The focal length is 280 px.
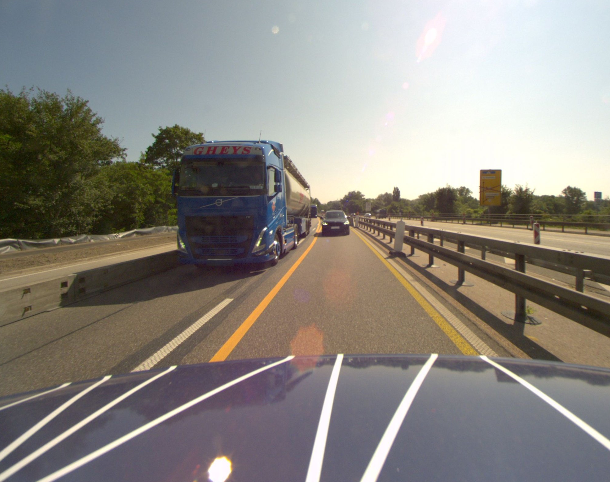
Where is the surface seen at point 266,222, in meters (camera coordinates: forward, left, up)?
(7.46, 0.95, 0.49)

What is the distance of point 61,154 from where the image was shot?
18.4 m

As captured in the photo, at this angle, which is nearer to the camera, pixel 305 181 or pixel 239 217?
pixel 239 217

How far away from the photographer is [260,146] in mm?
8302

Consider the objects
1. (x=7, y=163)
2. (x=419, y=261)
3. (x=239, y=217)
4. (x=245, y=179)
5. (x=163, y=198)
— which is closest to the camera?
(x=239, y=217)

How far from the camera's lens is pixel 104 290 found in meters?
6.60

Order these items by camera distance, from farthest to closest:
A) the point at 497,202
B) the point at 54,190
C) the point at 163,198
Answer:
the point at 497,202
the point at 163,198
the point at 54,190

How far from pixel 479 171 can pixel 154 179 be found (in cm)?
3893

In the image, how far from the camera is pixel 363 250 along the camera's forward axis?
35.6 feet

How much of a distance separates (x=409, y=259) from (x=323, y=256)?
322cm

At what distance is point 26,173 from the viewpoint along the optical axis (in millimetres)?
17546

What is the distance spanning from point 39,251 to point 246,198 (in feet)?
43.2

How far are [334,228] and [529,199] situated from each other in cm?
2837

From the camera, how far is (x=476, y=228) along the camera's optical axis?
2363 cm

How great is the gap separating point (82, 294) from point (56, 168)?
590 inches

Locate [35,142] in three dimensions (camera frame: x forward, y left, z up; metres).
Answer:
(14.47, 12.42, 4.70)

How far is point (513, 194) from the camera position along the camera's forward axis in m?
31.8

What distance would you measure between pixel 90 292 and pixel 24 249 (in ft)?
40.4

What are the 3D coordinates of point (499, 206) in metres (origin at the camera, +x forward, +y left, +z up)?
(37.80, -29.24, 5.00)

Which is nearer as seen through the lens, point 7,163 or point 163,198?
point 7,163

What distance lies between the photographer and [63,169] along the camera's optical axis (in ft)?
55.5

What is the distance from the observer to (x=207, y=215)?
24.3 feet

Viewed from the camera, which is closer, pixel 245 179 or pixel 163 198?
pixel 245 179
